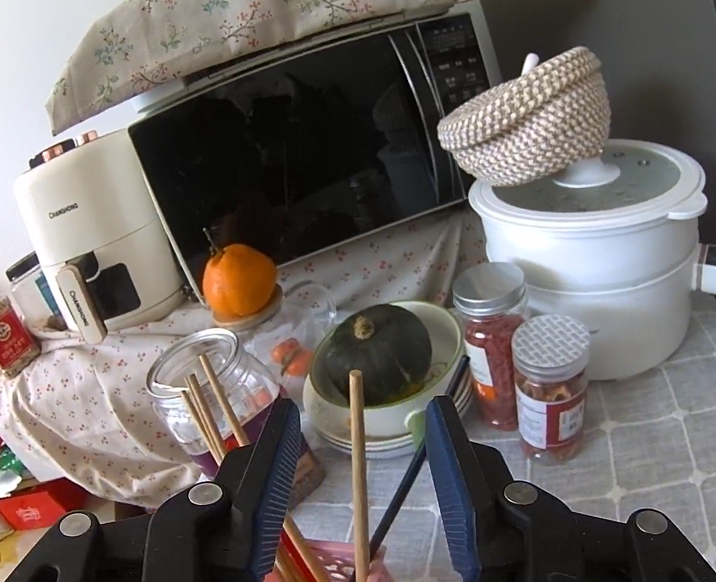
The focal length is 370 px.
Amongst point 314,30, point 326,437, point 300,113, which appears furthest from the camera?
point 300,113

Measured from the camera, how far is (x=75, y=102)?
14.79 inches

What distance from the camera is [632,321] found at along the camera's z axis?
324 mm

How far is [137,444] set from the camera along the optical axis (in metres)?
0.601

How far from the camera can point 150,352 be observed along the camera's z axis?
58.2 cm

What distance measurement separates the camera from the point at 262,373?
34.6 centimetres

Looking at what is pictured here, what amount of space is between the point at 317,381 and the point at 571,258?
0.250 metres

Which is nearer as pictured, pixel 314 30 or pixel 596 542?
pixel 596 542

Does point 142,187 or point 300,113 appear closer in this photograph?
point 300,113

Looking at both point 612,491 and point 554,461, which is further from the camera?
point 554,461

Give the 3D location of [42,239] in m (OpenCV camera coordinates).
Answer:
(-0.478, -0.077, 0.533)

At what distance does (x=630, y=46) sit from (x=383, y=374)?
0.522m

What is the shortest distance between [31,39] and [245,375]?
87.3cm

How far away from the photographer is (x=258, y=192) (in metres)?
0.524

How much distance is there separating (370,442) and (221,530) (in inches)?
12.38

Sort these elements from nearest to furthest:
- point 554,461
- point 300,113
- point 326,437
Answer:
point 554,461 → point 326,437 → point 300,113

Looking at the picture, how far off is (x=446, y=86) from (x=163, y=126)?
1.151 ft

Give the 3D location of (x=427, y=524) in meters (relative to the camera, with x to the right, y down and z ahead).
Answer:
(0.057, 0.192, 0.320)

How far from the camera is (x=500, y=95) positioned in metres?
0.323

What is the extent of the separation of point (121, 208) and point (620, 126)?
2.398 ft

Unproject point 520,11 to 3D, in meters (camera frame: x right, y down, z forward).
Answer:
(0.283, -0.489, 0.611)

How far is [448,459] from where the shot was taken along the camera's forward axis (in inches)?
3.45

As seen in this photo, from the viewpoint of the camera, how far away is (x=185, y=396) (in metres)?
0.237
